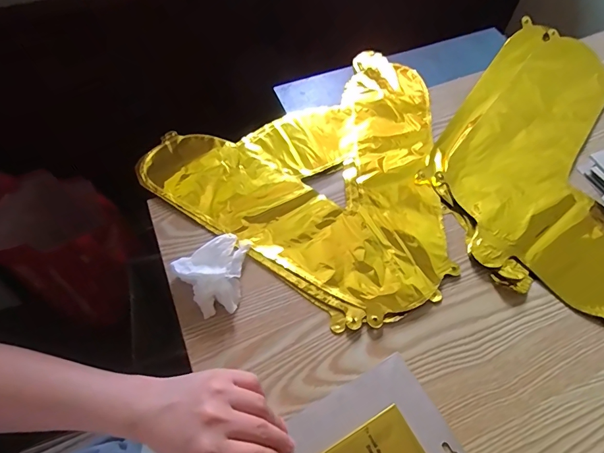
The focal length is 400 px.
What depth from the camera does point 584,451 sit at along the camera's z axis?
35.6 centimetres

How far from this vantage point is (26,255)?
886 mm

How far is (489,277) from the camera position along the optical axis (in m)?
0.438

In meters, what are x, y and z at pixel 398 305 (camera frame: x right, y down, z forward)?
(0.099, 0.081, 0.413)

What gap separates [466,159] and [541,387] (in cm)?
27.3

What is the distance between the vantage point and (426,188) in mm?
488

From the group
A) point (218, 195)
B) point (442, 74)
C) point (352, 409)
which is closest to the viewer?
point (352, 409)

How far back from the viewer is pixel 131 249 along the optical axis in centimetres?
89.7

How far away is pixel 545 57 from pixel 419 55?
0.607 ft

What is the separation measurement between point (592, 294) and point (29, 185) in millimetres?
1156

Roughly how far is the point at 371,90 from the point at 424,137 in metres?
0.108

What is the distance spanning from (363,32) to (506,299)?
92.1 cm

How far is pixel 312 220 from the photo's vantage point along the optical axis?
46.3cm

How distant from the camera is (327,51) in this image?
3.665 feet

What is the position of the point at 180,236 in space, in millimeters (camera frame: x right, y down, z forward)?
(-137, 12, 456)

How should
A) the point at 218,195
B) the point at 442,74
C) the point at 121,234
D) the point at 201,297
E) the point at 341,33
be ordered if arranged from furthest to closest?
the point at 341,33, the point at 121,234, the point at 442,74, the point at 218,195, the point at 201,297

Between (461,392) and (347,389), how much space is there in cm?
10.7

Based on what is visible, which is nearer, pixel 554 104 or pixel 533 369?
pixel 533 369

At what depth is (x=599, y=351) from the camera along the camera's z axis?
1.312ft

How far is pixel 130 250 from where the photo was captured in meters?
0.897

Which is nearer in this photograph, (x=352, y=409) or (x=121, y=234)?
(x=352, y=409)

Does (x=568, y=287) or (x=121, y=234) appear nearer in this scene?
(x=568, y=287)

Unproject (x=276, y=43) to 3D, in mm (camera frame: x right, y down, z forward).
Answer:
(-65, -467, 1023)
